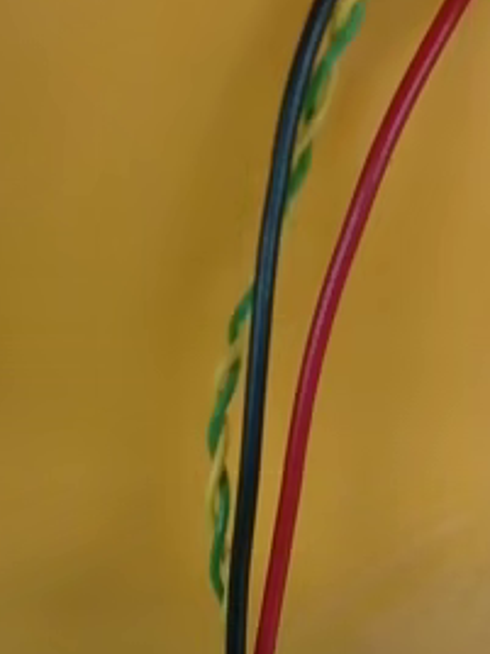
Need depth of point (81, 501) from the camera. I need it in centimetres. Leave out the unit. 11.2
Determine the distance from point (81, 501) to point (30, 59). I need it in centimetres. Leave out the unit. 5.0
Quick one: depth of point (54, 274)? I need it in centimetres. Leave out the unit. 10.0
What's the depth of point (137, 611) in this frame? I need it in centimetres. Leave out the unit. 11.9
Quick sanity check: point (264, 252) more than 3.9 cm out from the camera? Answer yes or no. yes
How far into the scene is point (30, 59), counting from the camera? I need it in centimetres. Leave out the unit. 9.0
